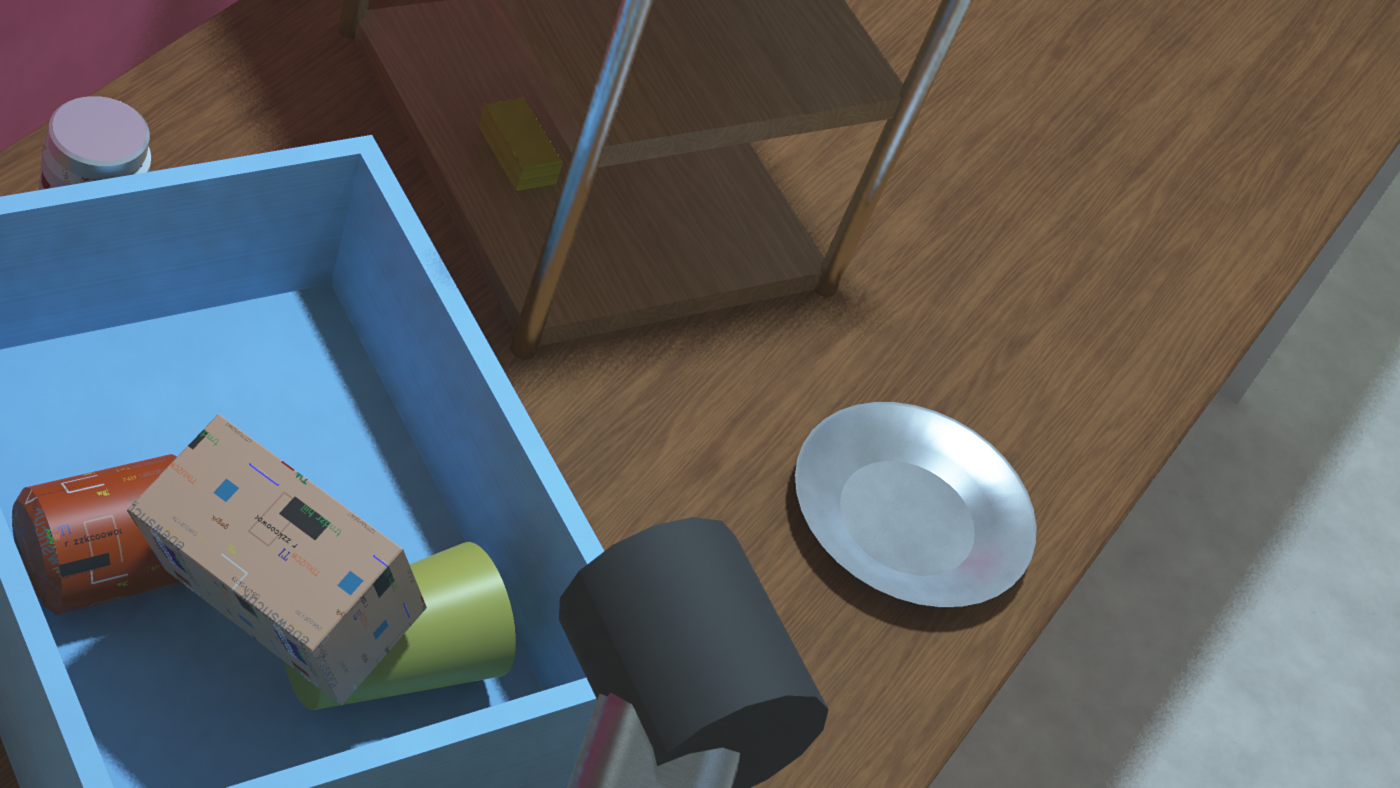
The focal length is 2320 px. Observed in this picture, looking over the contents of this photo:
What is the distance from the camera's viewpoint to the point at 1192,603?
2421 millimetres

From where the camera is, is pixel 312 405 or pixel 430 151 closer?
pixel 312 405

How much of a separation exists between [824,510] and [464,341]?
27.1 cm

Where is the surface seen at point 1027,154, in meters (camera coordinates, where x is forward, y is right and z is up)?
(1.736, 0.245, 0.179)

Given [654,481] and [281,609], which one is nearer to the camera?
[281,609]

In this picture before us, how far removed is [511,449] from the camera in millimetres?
1282

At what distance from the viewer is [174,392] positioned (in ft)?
4.515

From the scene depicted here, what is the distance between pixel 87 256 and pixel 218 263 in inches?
3.44

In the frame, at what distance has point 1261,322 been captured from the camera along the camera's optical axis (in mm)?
1686

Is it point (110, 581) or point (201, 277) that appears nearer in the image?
point (110, 581)

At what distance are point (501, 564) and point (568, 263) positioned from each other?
0.855 ft

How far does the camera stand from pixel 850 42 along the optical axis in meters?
1.472

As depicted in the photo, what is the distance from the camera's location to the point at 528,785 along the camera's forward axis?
48.11 inches

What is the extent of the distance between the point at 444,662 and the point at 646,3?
1.217ft

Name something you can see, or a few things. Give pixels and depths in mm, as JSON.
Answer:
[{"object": "plate", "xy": [915, 504], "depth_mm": 1477}, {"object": "box", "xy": [279, 558], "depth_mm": 1150}]

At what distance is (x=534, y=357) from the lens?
147.4 centimetres

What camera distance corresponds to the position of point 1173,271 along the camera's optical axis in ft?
5.562

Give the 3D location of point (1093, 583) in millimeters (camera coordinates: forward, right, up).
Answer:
(2401, 407, -196)
